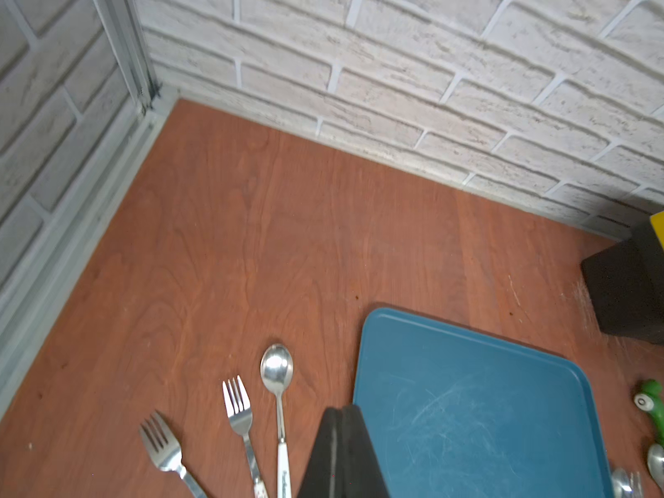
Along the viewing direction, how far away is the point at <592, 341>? 46.7 cm.
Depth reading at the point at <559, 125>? 44.3 cm.
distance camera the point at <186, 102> 47.3 cm.
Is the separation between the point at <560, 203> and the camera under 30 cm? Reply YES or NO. NO.
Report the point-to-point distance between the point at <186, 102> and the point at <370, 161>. 32.4 cm.
